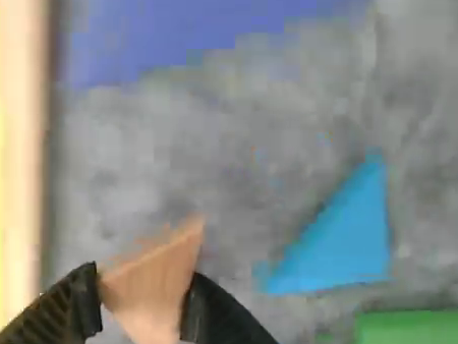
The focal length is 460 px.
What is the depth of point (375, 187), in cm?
11.2
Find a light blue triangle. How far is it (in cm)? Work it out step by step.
Location: (342, 249)
Opposite edges: (316, 217), (385, 279)
Size in the image = sqrt((385 - 316)^2 + (279 - 217)^2) = 93 px
Physical size: about 2.6 cm
Distance = focal length * physical size / size in the image = 460 * 2.6 / 93 = 12.9 cm
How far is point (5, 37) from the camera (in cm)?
9.7
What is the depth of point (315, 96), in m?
0.109
